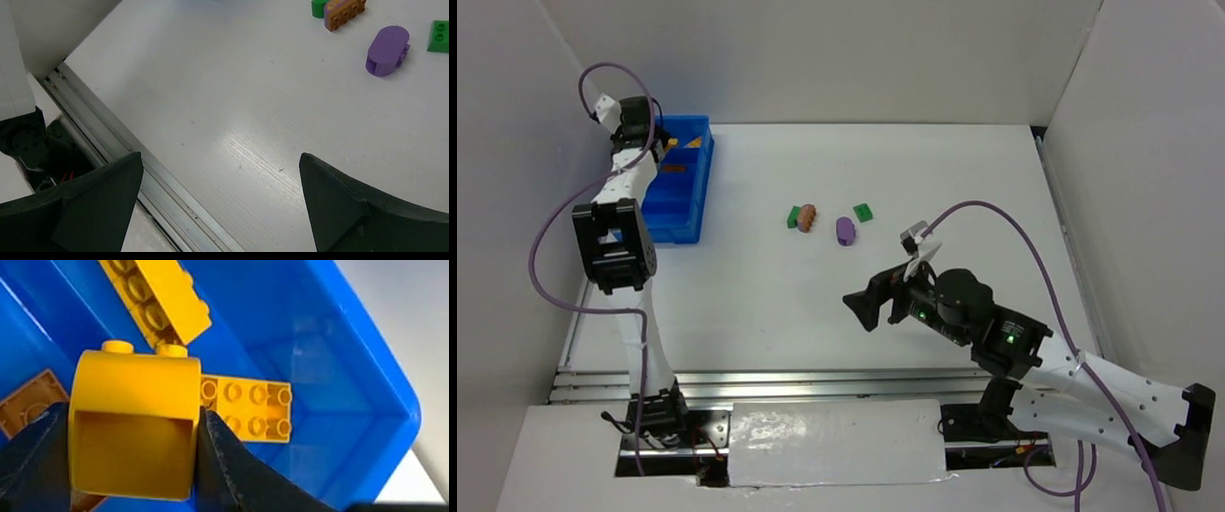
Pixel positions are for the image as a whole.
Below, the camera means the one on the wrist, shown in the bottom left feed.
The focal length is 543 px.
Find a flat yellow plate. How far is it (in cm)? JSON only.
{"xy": [250, 409], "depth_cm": 27.9}
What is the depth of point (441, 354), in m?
0.297
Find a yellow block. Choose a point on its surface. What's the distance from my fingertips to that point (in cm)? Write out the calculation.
Where the fingertips would meet: at (132, 420), depth ≈ 14.9 cm
Yellow block: at (133, 424), depth ≈ 13.6 cm
Forward = object depth - fingertip depth = 13.6 - 14.9 = -1.3 cm
Right of the fingertips ≈ 0.1 cm
Down from the fingertips ≈ 0.0 cm
Distance = √(forward² + right² + down²) = √((-1.3)² + 0.1² + 0.0²) = 1.3 cm
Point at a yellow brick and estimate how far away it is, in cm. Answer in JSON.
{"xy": [150, 278], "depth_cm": 24.2}
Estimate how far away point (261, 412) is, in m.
0.282
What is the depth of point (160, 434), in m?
0.136
